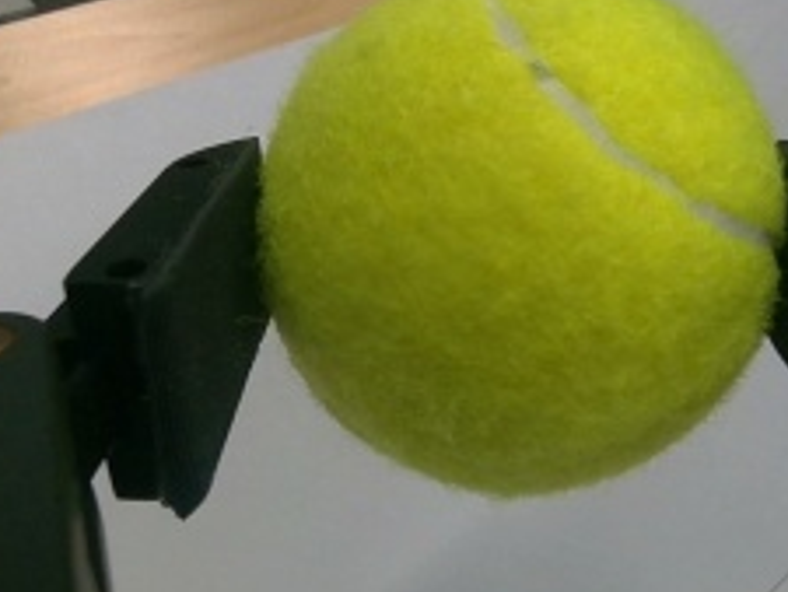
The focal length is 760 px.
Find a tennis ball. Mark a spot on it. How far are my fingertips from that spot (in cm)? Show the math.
Where the fingertips would meet: pixel (499, 226), depth ≈ 10.8 cm
Tennis ball: pixel (523, 197), depth ≈ 8.0 cm
Ahead = object depth − fingertip depth = 8.0 − 10.8 = -2.8 cm
Right of the fingertips ≈ 0.1 cm
Down from the fingertips ≈ -0.2 cm
Distance = √(ahead² + right² + down²) = √((-2.8)² + 0.1² + (-0.2)²) = 2.8 cm
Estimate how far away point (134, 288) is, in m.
0.073
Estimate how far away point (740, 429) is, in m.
0.266
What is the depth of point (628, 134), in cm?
8.2
